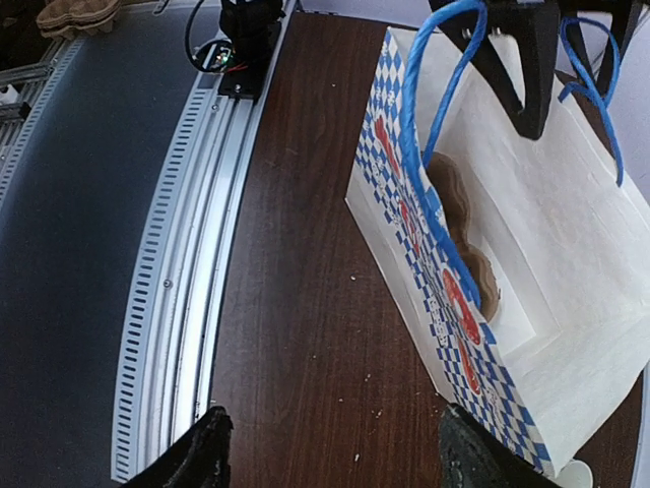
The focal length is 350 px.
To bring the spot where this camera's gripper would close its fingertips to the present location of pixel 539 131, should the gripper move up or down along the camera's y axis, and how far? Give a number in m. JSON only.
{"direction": "up", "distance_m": 0.110}

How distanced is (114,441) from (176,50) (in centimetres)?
64.1

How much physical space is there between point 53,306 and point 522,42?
57.0cm

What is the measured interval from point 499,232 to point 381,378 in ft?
0.743

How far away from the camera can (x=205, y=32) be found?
546 millimetres

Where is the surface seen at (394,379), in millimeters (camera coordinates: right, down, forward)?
(78, 166, 389)

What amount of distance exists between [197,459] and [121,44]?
0.758 metres

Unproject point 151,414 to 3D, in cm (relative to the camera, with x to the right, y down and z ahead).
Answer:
(-22.1, 21.3, 35.1)

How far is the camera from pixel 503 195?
14.01 inches

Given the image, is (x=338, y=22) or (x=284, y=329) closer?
(x=284, y=329)

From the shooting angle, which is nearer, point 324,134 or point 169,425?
point 169,425

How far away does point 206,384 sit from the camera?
1.217 ft

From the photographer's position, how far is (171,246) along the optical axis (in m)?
0.417

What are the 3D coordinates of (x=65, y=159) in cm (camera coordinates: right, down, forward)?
(-44.1, -13.8, 44.5)

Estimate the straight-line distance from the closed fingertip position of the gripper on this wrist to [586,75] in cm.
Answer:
22.9

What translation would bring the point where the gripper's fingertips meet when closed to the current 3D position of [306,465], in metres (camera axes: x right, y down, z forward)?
(-0.030, 0.211, 0.258)

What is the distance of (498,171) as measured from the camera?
0.348m

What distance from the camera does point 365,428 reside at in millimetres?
369

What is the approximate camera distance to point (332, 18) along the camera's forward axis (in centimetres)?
57.5

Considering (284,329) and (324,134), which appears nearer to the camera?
(284,329)

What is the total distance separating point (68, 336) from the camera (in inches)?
14.42

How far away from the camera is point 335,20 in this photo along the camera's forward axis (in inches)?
22.56

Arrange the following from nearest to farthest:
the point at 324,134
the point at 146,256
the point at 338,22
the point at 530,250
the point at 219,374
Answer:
the point at 530,250, the point at 219,374, the point at 146,256, the point at 324,134, the point at 338,22

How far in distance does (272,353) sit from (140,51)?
1.952 ft

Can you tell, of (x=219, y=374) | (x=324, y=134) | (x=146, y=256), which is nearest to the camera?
(x=219, y=374)

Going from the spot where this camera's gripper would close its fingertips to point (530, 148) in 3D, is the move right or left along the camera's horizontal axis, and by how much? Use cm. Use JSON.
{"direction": "right", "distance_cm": 19.7}

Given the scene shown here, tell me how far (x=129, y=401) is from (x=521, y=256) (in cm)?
51.3
